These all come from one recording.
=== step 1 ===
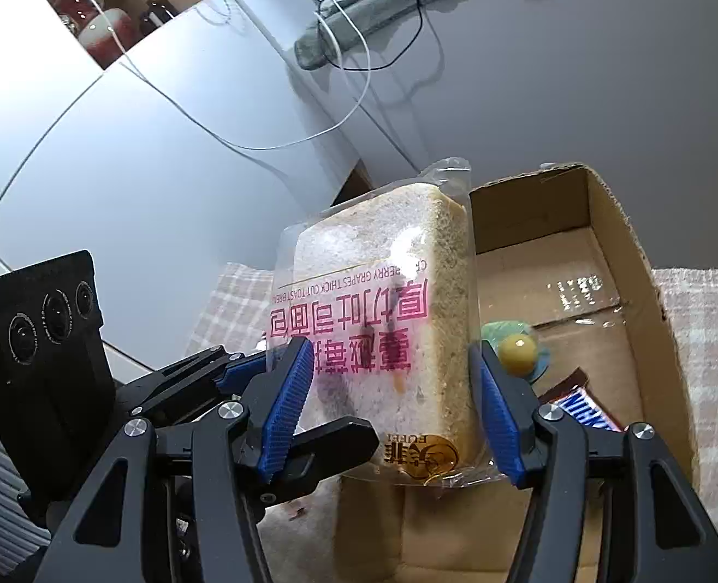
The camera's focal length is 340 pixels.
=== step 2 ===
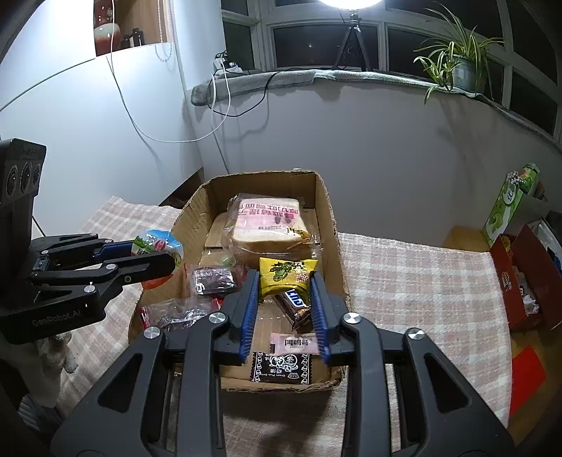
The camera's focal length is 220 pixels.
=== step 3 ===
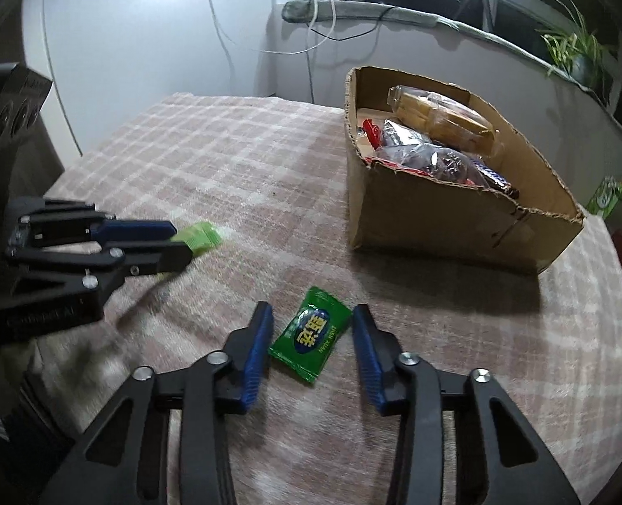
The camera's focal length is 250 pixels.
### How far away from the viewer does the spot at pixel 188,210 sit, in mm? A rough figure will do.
171 millimetres.

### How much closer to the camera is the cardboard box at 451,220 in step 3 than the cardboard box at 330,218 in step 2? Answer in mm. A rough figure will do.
107 millimetres.

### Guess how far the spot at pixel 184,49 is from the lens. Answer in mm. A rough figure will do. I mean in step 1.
401 millimetres.

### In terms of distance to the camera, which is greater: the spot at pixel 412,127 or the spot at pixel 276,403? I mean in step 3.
The spot at pixel 412,127.

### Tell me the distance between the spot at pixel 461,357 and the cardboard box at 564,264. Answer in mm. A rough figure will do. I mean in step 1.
158 millimetres.

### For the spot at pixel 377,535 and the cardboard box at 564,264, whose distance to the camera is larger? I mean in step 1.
The cardboard box at 564,264.

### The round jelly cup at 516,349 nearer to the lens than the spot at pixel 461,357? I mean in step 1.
No.

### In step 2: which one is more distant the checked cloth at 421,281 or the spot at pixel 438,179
The spot at pixel 438,179.

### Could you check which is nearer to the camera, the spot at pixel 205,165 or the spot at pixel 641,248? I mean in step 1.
The spot at pixel 641,248.

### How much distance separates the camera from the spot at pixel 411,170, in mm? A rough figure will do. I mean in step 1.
705 millimetres.

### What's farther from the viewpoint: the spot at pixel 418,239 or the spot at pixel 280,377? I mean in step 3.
The spot at pixel 418,239.

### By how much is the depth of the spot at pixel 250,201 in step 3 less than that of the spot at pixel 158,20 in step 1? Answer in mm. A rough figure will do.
254 millimetres.

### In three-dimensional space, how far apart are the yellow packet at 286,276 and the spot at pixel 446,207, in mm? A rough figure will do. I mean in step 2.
683 millimetres.

